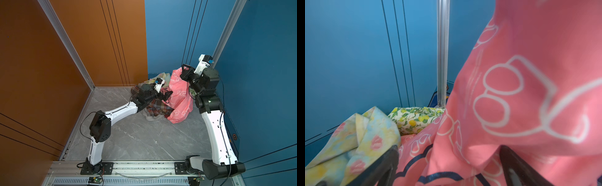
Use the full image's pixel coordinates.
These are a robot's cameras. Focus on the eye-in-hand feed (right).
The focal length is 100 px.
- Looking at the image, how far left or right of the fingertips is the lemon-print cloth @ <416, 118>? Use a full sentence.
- The lateral shift required before the jaws line up with the lemon-print cloth @ <416, 118> is 0.118 m left.
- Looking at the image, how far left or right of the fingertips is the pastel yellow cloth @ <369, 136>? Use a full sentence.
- The lateral shift required before the jaws line up with the pastel yellow cloth @ <369, 136> is 0.227 m left.
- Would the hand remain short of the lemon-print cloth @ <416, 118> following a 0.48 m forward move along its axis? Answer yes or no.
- no
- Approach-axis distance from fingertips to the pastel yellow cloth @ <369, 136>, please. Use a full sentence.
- The approach depth from the fingertips to the pastel yellow cloth @ <369, 136> is about 0.149 m.
